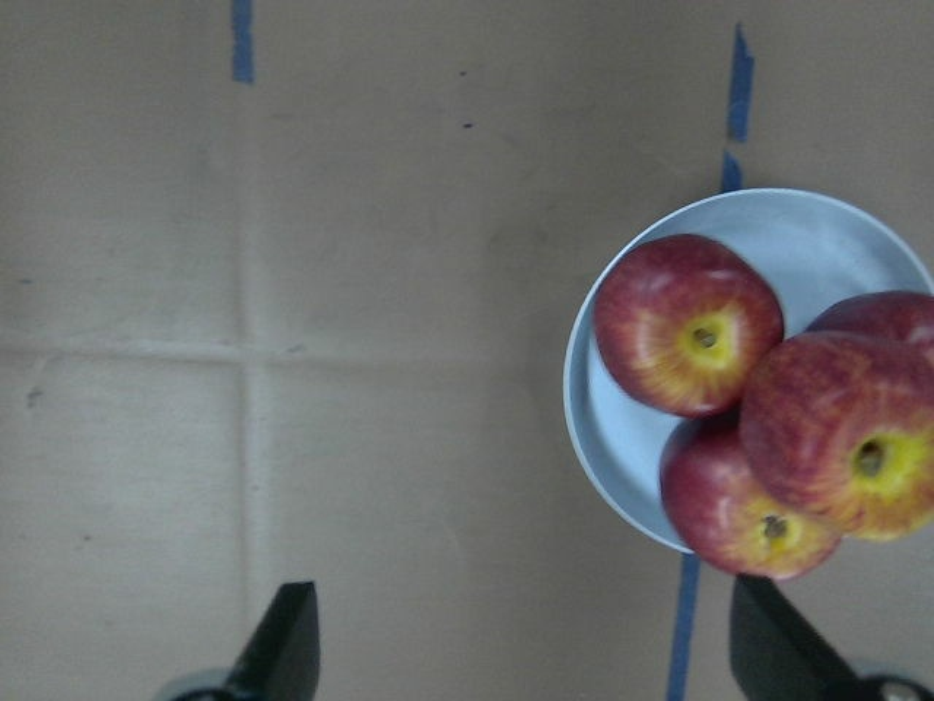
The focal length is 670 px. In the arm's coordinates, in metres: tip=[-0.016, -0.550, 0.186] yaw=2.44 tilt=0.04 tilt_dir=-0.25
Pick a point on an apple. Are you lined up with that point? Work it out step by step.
Apple: at (686, 317)
Where the gripper would land: (509, 421)
Offset right in the image ~ 0.069 m
Offset up in the image ~ 0.057 m
Image right, in the arm's axes = (cos(yaw), sin(yaw)) = (cos(2.44), sin(2.44)) = (-0.764, 0.645)
Image up, in the arm's axes = (-sin(yaw), cos(yaw)) = (-0.645, -0.764)
Move = offset right * image right + offset up * image up = 0.069 * (-0.764, 0.645) + 0.057 * (-0.645, -0.764) = (-0.089, 0.001) m
Goal = tip + move = (-0.016, -0.550) + (-0.089, 0.001) = (-0.105, -0.549) m
Distance to move = sqrt((-0.089)**2 + 0.001**2) = 0.089 m
Lined up (within 0.02 m)? 0.089 >= 0.02, so no
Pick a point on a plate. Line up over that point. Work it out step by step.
Plate: at (819, 249)
Where the gripper would land: (509, 421)
Offset right in the image ~ 0.150 m
Offset up in the image ~ 0.085 m
Image right, in the arm's axes = (cos(yaw), sin(yaw)) = (cos(2.44), sin(2.44)) = (-0.764, 0.645)
Image up, in the arm's axes = (-sin(yaw), cos(yaw)) = (-0.645, -0.764)
Move = offset right * image right + offset up * image up = 0.150 * (-0.764, 0.645) + 0.085 * (-0.645, -0.764) = (-0.169, 0.032) m
Goal = tip + move = (-0.016, -0.550) + (-0.169, 0.032) = (-0.185, -0.518) m
Distance to move = sqrt((-0.169)**2 + 0.032**2) = 0.172 m
Lined up to begin with (within 0.02 m)? 0.172 >= 0.02, so no
